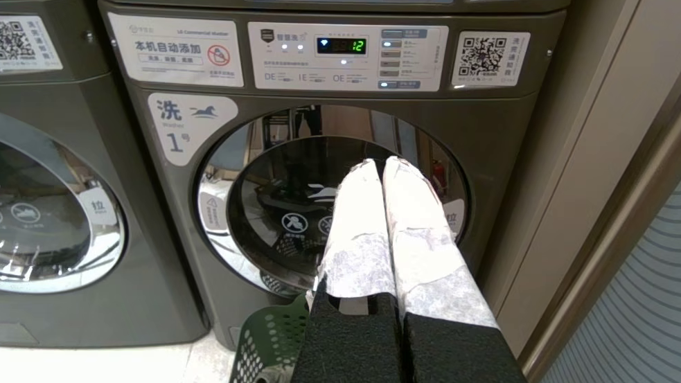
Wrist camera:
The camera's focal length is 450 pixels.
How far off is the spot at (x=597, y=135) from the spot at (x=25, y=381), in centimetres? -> ~148.3 centimetres
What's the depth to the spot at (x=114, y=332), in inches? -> ~48.3 inches
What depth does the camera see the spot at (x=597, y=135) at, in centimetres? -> ~71.5 centimetres
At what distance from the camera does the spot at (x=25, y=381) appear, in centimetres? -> ~121.7 centimetres
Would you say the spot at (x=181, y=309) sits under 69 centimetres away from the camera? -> no
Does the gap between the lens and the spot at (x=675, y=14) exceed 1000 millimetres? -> no
